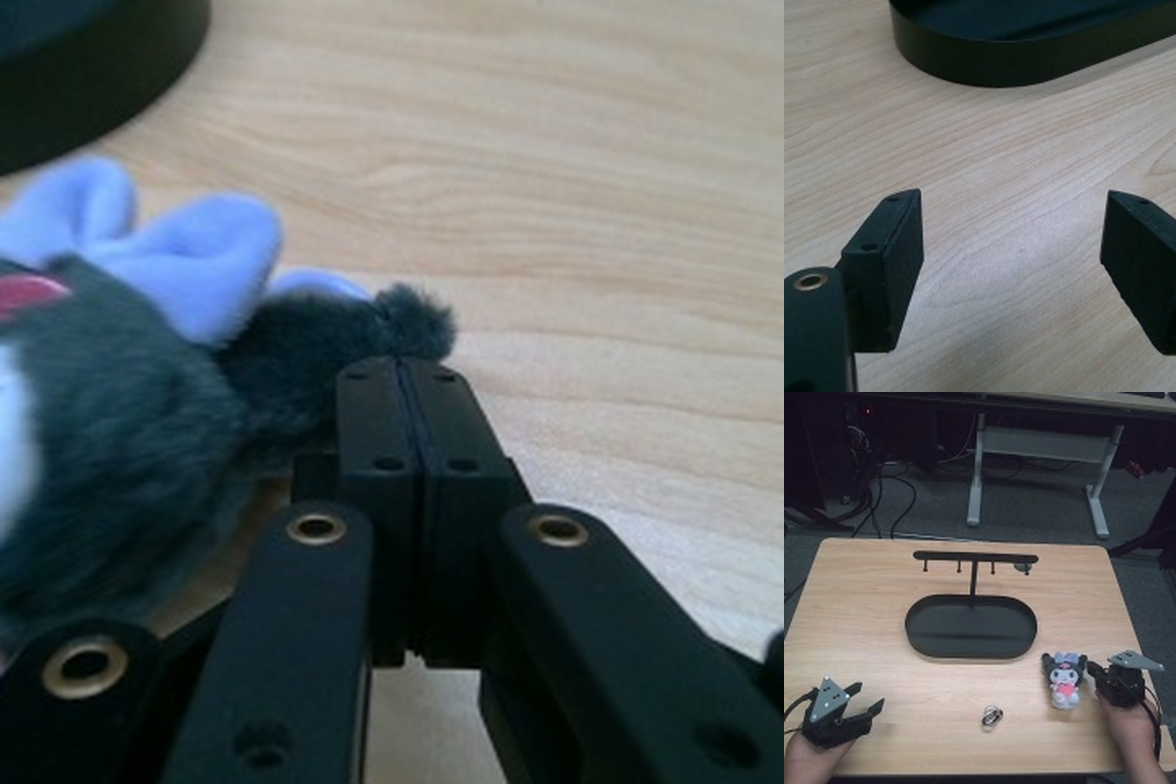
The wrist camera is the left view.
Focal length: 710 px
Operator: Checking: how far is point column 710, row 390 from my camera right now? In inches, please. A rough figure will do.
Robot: 6 in
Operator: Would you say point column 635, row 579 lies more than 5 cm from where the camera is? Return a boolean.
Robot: True
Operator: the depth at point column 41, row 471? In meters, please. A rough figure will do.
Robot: 0.08 m
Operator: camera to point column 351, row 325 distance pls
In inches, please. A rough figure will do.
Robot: 4 in
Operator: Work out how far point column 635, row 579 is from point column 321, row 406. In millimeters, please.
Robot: 53 mm
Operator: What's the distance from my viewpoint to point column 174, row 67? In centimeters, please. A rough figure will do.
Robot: 19 cm
